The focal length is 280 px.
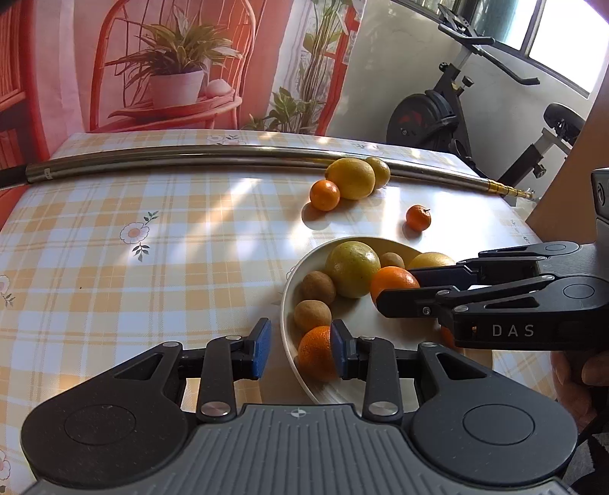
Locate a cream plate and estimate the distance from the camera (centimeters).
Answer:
[286,305], 20.9 centimeters

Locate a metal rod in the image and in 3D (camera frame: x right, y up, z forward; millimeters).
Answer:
(190, 160), at (-141, 127, 336)

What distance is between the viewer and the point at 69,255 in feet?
0.693

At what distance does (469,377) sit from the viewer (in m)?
0.071

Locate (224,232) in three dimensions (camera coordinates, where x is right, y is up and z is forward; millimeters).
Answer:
(-75, 25, 279)

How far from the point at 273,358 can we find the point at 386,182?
0.301 m

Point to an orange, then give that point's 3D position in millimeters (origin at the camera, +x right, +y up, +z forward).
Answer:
(316, 354), at (11, -61, 174)

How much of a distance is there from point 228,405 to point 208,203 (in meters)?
0.276

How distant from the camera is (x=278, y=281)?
0.825 feet

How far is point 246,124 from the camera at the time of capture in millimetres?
794

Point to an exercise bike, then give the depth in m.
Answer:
(438, 114), 1.098 m

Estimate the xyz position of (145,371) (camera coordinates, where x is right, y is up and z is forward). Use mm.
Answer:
(-50, -37, 78)

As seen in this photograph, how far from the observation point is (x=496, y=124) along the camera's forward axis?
3.496 feet

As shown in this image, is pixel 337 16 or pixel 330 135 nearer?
pixel 337 16

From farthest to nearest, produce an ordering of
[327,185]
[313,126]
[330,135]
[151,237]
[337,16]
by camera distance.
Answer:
[330,135] → [313,126] → [337,16] → [327,185] → [151,237]

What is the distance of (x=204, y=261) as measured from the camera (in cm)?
24.9

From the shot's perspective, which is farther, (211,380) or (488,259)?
(488,259)

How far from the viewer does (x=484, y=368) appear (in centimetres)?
6.9

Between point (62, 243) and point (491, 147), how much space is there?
1.608 metres

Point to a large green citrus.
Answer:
(352,269)

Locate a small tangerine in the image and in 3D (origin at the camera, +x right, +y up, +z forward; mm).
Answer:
(418, 217), at (153, 52, 342)

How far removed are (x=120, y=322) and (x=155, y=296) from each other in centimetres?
3.8

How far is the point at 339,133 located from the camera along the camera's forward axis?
1.535m
